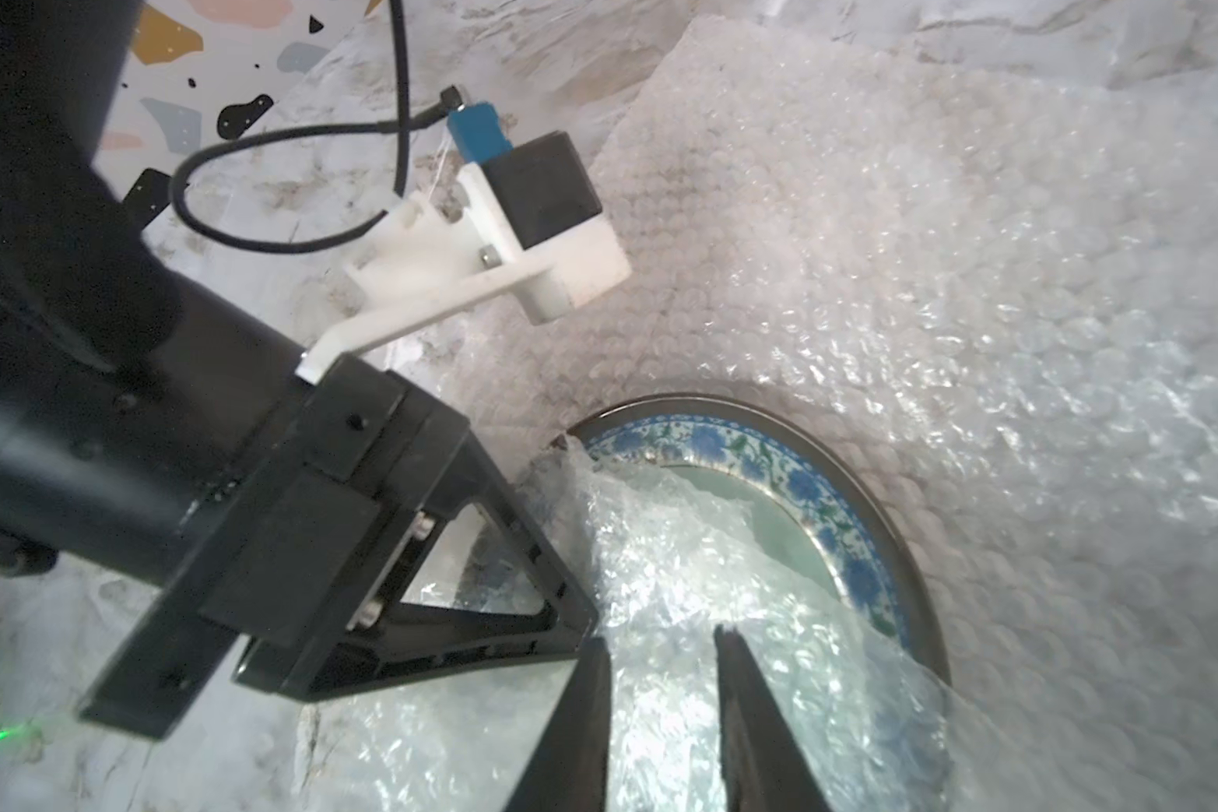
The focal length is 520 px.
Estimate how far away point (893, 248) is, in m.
0.191
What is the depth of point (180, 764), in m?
0.213
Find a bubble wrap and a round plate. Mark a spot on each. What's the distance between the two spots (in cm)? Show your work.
Bubble wrap: pixel (1005, 275), depth: about 17.6 cm
Round plate: pixel (724, 444), depth: about 18.0 cm
Gap across the image: about 10.8 cm
Depth gap = 18.0 - 17.6 = 0.4 cm
Distance = sqrt(gap across the image^2 + depth gap^2) = sqrt(10.8^2 + 0.4^2) = 10.8 cm
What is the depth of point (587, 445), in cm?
19.3
